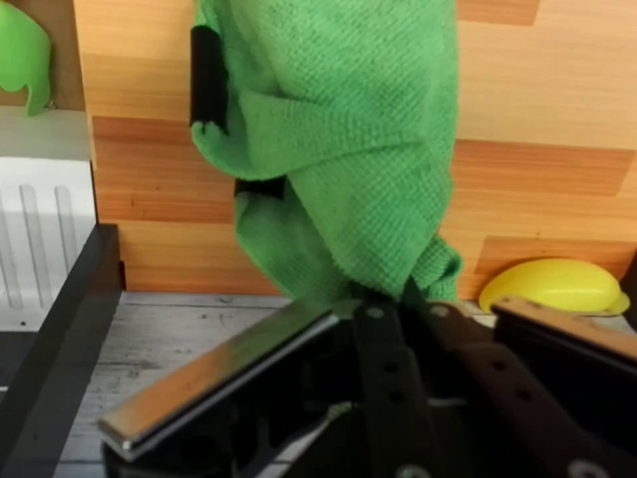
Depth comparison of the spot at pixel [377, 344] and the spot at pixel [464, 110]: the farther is the spot at pixel [464, 110].
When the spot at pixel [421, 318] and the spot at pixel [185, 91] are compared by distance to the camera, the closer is the spot at pixel [421, 318].
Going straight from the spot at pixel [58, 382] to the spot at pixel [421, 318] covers 15.4 cm.
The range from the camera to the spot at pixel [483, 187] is 29.1 cm.
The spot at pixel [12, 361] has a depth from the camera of 28.2 cm.
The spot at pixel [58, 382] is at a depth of 19.5 cm.
